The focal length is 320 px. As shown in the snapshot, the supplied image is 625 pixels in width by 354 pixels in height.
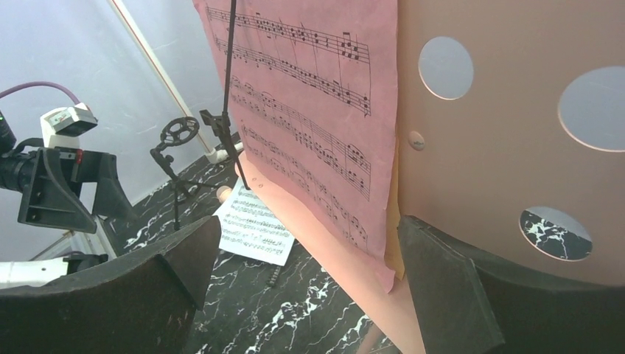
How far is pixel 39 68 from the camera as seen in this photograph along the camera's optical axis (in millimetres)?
706

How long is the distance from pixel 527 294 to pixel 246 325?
26.31 inches

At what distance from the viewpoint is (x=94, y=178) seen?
0.50 meters

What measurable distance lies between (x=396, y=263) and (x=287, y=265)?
552mm

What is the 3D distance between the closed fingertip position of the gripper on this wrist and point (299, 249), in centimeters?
60.2

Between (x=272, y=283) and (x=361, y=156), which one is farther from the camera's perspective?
(x=272, y=283)

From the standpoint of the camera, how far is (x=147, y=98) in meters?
0.88

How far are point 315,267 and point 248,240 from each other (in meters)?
0.17

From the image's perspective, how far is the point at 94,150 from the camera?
0.86 metres

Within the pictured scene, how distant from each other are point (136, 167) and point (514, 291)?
106.5 cm

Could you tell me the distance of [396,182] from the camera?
0.500 feet

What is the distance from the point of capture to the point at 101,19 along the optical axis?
28.94 inches

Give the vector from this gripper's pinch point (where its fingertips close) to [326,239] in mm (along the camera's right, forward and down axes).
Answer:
(11, 85, 24)

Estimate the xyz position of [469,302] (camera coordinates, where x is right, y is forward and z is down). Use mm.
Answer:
(41, 83, 32)

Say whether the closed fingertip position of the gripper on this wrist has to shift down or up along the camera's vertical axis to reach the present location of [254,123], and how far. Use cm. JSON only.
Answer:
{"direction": "up", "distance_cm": 6.6}

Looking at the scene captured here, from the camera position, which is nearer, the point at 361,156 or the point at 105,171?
the point at 361,156

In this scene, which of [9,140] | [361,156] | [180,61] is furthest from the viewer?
[180,61]

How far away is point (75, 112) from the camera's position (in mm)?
438

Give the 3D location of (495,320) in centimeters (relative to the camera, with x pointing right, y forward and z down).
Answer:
(4.1, 7.1, 3.2)

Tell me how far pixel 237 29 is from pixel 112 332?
0.645 ft

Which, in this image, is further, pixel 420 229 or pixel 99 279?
pixel 420 229

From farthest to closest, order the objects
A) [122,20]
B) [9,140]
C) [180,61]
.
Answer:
1. [180,61]
2. [122,20]
3. [9,140]

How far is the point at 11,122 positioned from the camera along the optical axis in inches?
28.33

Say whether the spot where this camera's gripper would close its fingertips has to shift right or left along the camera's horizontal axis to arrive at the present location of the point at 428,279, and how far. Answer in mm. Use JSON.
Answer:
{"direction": "right", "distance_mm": 42}

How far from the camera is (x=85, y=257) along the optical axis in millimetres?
669

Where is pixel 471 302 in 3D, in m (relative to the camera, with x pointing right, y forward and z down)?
(0.041, 0.082, 0.031)
